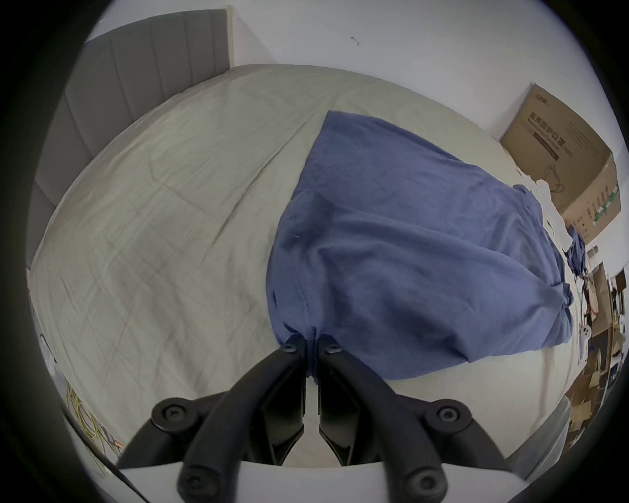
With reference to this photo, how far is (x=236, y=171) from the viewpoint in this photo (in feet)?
0.614

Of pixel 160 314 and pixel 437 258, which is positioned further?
pixel 437 258

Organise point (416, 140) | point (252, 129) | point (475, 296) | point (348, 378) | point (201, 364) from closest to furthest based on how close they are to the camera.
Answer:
point (348, 378) → point (201, 364) → point (475, 296) → point (252, 129) → point (416, 140)

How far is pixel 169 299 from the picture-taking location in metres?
0.118

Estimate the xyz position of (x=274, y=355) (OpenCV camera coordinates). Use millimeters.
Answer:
(-19, 49, 81)

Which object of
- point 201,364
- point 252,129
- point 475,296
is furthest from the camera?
point 252,129

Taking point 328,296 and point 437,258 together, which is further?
point 437,258

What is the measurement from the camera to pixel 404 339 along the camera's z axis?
0.125m

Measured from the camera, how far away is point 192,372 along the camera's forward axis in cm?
9.7

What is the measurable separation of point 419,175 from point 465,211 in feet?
0.261

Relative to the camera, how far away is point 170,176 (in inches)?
7.06

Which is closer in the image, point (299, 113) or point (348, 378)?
point (348, 378)

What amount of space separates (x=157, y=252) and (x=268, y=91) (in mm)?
419

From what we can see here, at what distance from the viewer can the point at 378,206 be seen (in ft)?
0.599

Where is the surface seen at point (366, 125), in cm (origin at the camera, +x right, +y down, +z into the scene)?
(7.9, -19.0, 24.0)

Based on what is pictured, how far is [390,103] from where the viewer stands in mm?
378

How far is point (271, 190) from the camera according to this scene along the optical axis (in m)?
0.178

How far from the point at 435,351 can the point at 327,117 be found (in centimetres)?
33.1

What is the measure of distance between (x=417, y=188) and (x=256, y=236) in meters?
0.194

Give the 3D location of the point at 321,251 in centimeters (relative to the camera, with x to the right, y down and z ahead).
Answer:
(0.5, 0.0, 14.5)

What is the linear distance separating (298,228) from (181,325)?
0.118 meters

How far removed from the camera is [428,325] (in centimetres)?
12.5

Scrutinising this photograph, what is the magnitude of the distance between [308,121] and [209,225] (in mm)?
227
